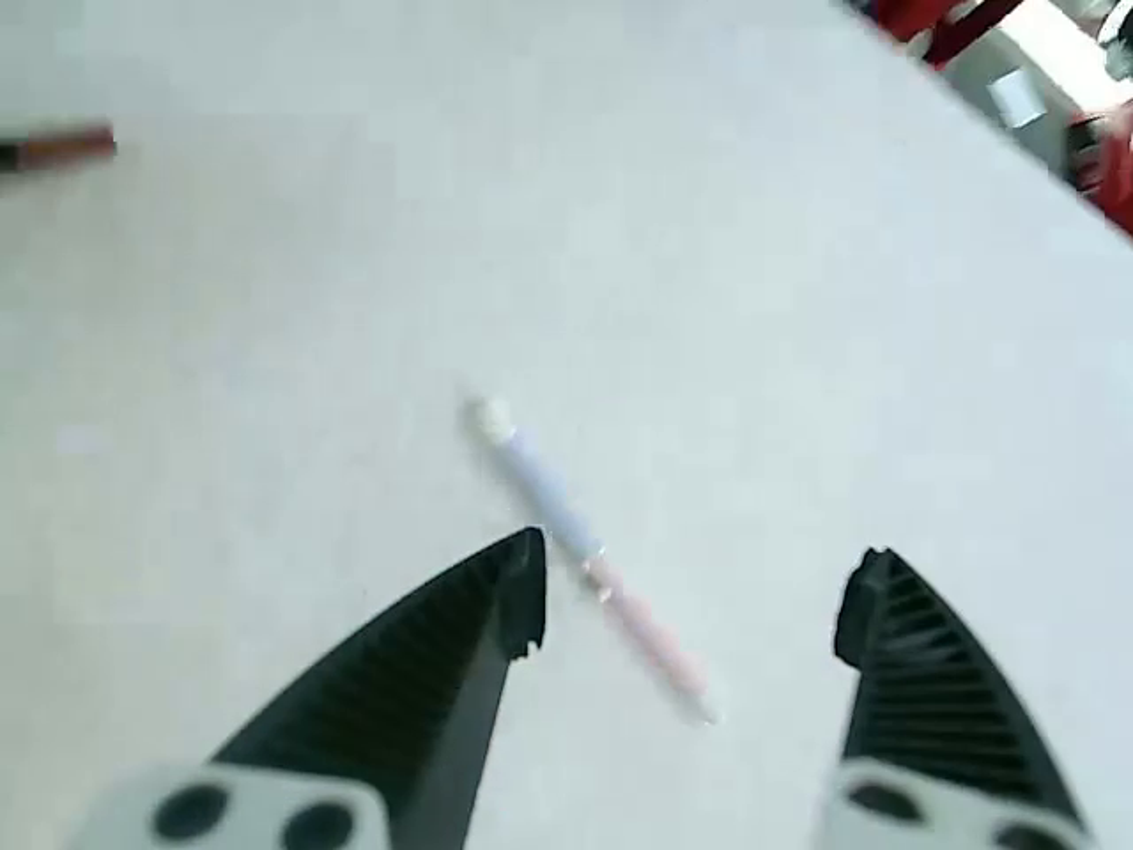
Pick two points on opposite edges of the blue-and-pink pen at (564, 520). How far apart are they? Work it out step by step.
True size ≈ 15.2 cm
Edge pixels: (478, 402), (711, 721)
Size in pixels = sqrt((711 - 478)^2 + (721 - 402)^2) = 395 px
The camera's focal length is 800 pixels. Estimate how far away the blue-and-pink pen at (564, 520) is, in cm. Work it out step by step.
Depth = focal length * true size / size in pixels = 800 * 15.2 / 395 = 30.8 cm
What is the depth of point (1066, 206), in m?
0.44
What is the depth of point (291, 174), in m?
0.26
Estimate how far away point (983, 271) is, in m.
0.40
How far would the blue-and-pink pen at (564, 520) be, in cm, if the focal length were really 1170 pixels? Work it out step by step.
Depth = focal length * true size / size in pixels = 1170 * 15.2 / 395 = 45.0 cm
